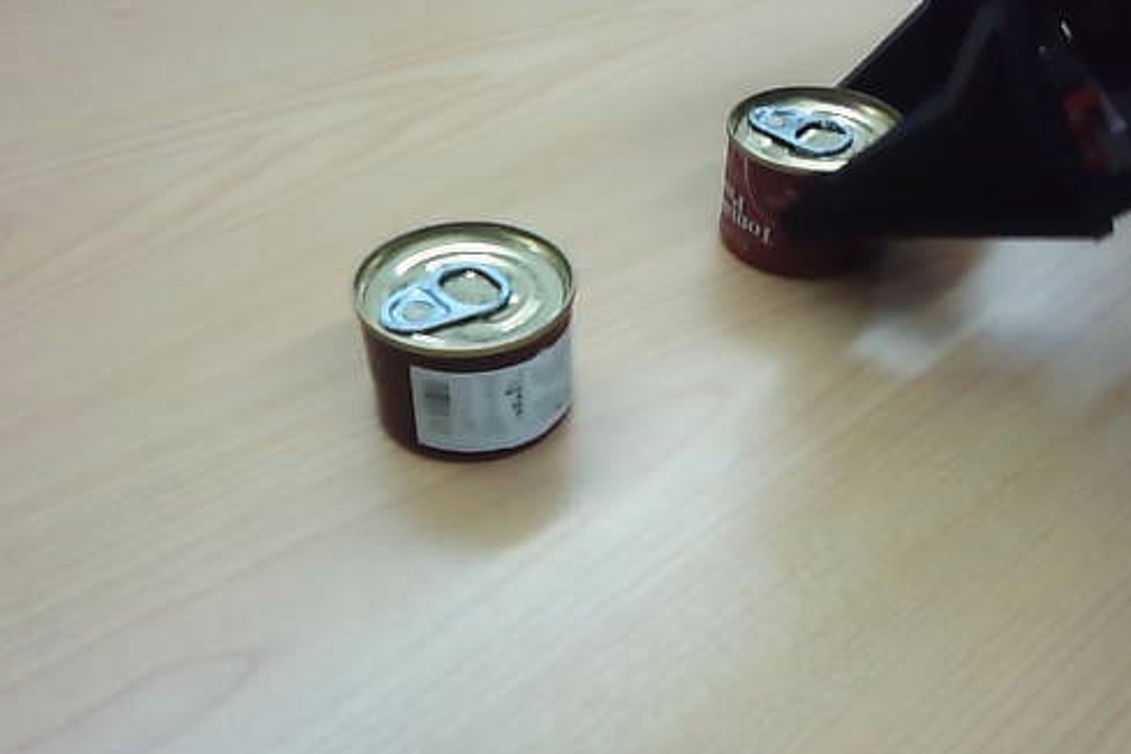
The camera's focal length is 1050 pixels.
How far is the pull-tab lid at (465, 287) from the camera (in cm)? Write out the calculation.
Physical span ≈ 5.3 cm
Endpoints: (356, 293), (571, 283)
Apparent span = √((571 − 356)² + (293 − 283)²) = 215 px
Depth = focal length × physical span / apparent span = 1050 × 5.3 / 215 = 25.9 cm
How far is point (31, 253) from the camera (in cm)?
34.2
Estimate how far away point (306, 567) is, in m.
0.248
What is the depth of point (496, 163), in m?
0.388
